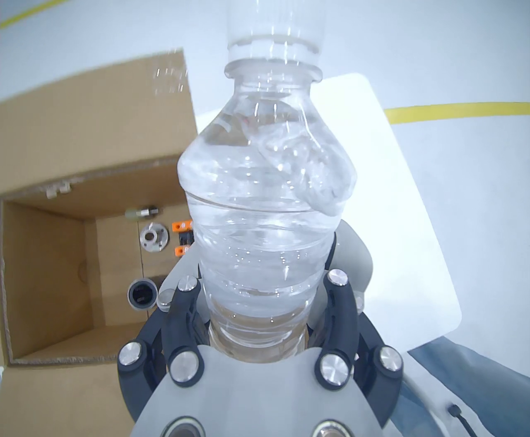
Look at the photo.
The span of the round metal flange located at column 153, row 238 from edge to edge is 0.06 meters.
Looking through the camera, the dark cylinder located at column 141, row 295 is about 0.35 meters away.
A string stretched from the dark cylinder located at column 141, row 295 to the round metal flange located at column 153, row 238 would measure 0.10 meters.
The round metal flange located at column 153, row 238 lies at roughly 0.40 meters from the camera.
